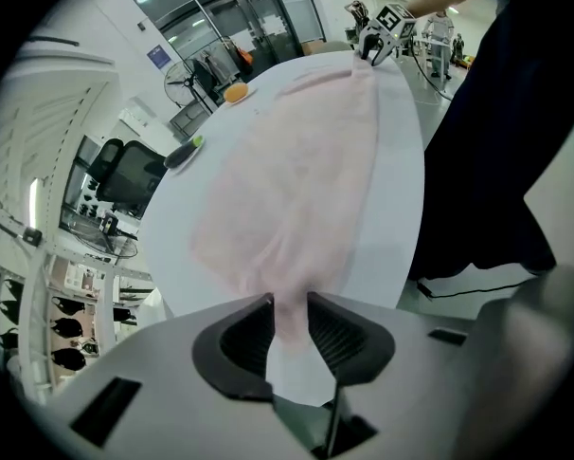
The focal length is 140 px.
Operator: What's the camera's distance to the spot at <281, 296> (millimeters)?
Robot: Approx. 121 mm.
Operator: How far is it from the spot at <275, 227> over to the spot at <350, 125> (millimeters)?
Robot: Approx. 184 mm.
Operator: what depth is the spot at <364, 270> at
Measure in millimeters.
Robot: Approx. 106 mm.
